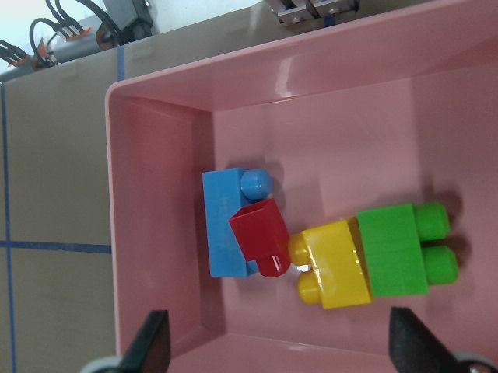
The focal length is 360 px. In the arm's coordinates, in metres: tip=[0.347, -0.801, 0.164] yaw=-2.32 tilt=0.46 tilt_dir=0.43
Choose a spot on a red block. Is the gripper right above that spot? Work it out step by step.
Red block: pixel (258, 225)
Spot straight below the gripper: (336, 270)
Offset right in the image ≈ -0.055 m
Offset up in the image ≈ 0.035 m
Image right, in the arm's axes = (cos(yaw), sin(yaw)) = (cos(-2.32), sin(-2.32)) = (-0.681, -0.732)
Image up, in the arm's axes = (-sin(yaw), cos(yaw)) = (0.732, -0.681)
Move = offset right * image right + offset up * image up = -0.055 * (-0.681, -0.732) + 0.035 * (0.732, -0.681) = (0.063, 0.016) m
Target = tip + move = (0.347, -0.801) + (0.063, 0.016) = (0.410, -0.785) m
Length of the move = sqrt(0.063^2 + 0.016^2) = 0.065 m
Lined up (within 0.02 m)? 0.065 >= 0.02, so no
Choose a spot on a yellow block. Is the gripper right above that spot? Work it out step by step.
Yellow block: pixel (336, 283)
Spot straight below the gripper: (336, 270)
Offset right in the image ≈ 0.000 m
Offset up in the image ≈ -0.009 m
Image right, in the arm's axes = (cos(yaw), sin(yaw)) = (cos(-2.32), sin(-2.32)) = (-0.681, -0.732)
Image up, in the arm's axes = (-sin(yaw), cos(yaw)) = (0.732, -0.681)
Move = offset right * image right + offset up * image up = 0.000 * (-0.681, -0.732) + (-0.009) * (0.732, -0.681) = (-0.007, 0.006) m
Target = tip + move = (0.347, -0.801) + (-0.007, 0.006) = (0.340, -0.795) m
Length of the move = sqrt((-0.007)^2 + 0.006^2) = 0.009 m
Lined up (within 0.02 m)? 0.009 < 0.02, so yes
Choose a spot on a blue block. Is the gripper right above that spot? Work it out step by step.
Blue block: pixel (229, 188)
Spot straight below the gripper: (336, 270)
Offset right in the image ≈ -0.090 m
Offset up in the image ≈ 0.066 m
Image right, in the arm's axes = (cos(yaw), sin(yaw)) = (cos(-2.32), sin(-2.32)) = (-0.681, -0.732)
Image up, in the arm's axes = (-sin(yaw), cos(yaw)) = (0.732, -0.681)
Move = offset right * image right + offset up * image up = -0.090 * (-0.681, -0.732) + 0.066 * (0.732, -0.681) = (0.110, 0.021) m
Target = tip + move = (0.347, -0.801) + (0.110, 0.021) = (0.457, -0.780) m
Length of the move = sqrt(0.110^2 + 0.021^2) = 0.112 m
Lined up (within 0.02 m)? 0.112 >= 0.02, so no
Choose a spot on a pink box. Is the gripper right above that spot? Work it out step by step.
Pink box: pixel (367, 113)
Spot straight below the gripper: (336, 270)
Offset right in the image ≈ 0.024 m
Offset up in the image ≈ 0.124 m
Image right, in the arm's axes = (cos(yaw), sin(yaw)) = (cos(-2.32), sin(-2.32)) = (-0.681, -0.732)
Image up, in the arm's axes = (-sin(yaw), cos(yaw)) = (0.732, -0.681)
Move = offset right * image right + offset up * image up = 0.024 * (-0.681, -0.732) + 0.124 * (0.732, -0.681) = (0.074, -0.102) m
Target = tip + move = (0.347, -0.801) + (0.074, -0.102) = (0.421, -0.903) m
Length of the move = sqrt(0.074^2 + (-0.102)^2) = 0.126 m
Lined up (within 0.02 m)? 0.126 >= 0.02, so no
